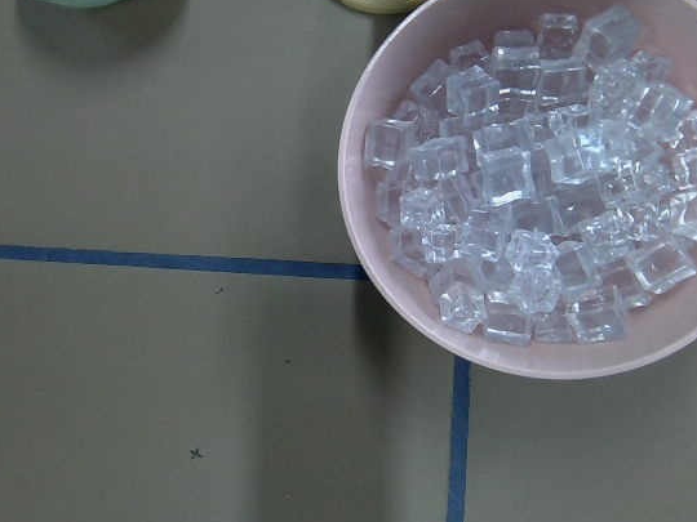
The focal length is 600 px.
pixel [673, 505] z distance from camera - 35.3 centimetres
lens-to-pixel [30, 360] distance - 40.7 centimetres
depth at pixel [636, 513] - 35.4 centimetres
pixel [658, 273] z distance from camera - 31.1 centimetres
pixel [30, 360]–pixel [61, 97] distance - 18.9 centimetres
